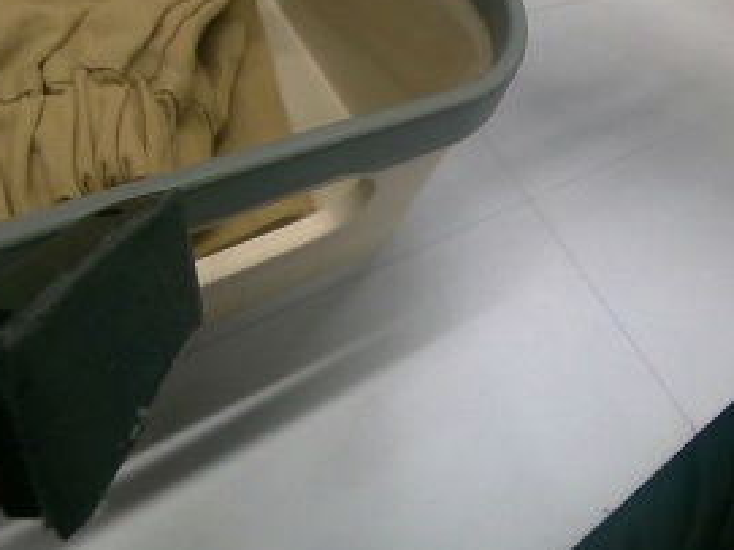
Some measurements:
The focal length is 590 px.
how far is it the surface at (453, 367) to the surface at (28, 123)
13.2 cm
How far away does the surface at (697, 364) sit from the point where this was shot?
21.2 cm
depth from camera for the surface at (348, 142)
11.4 cm
what's the real distance the surface at (526, 394) to the surface at (4, 101)
16.5 cm
